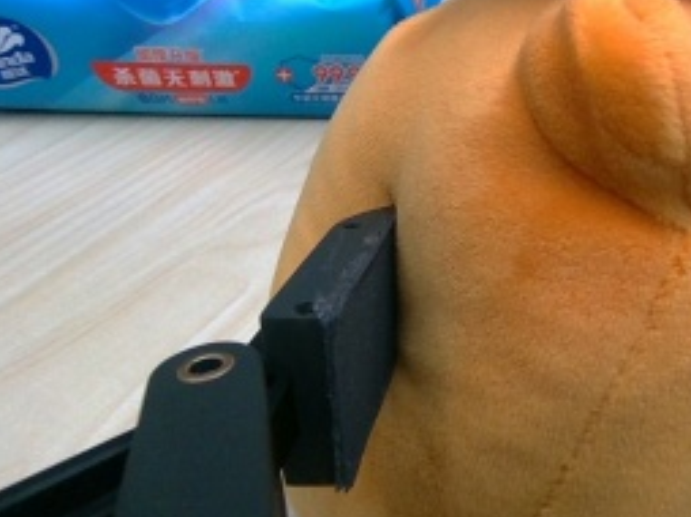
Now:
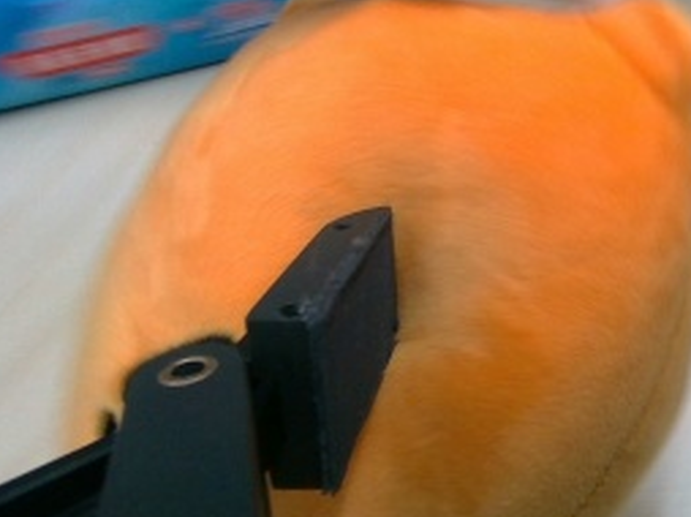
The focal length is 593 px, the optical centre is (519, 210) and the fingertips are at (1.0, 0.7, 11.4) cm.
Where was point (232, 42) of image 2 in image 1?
[316, 101]
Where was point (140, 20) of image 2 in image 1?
[238, 60]
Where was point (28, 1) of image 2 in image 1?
[142, 17]
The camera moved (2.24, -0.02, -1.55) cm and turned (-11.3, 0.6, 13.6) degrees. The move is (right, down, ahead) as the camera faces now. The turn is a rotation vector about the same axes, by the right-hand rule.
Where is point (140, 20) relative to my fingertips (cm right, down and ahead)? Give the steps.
In image 1: (238, 60)
Lens distortion: small, but the point shifts too little to triangulate reliably
Depth ≈ 24.3 cm
Right of the camera ≈ -15.7 cm
Down from the camera ≈ -7.9 cm
From the fingertips = (right, down, depth) - fingertips = (-15.7, -7.9, 24.3) - (1.0, 0.7, 11.4) = (-16.7, -8.6, 12.9) cm
Would closing now pinch that exact spot? no
